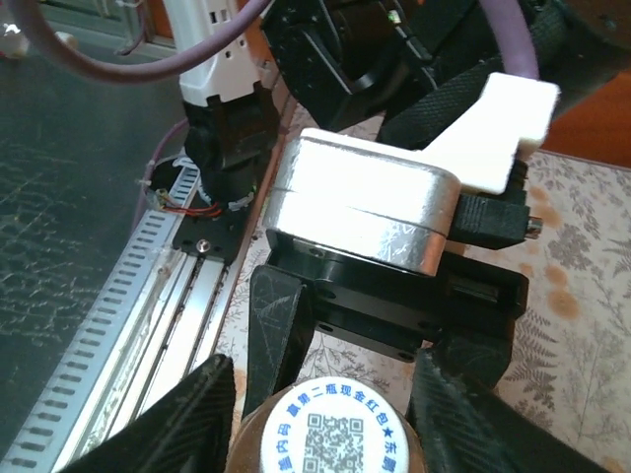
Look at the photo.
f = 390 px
The white cap located at (331, 424) sits 24 mm from the gripper's fingertips.
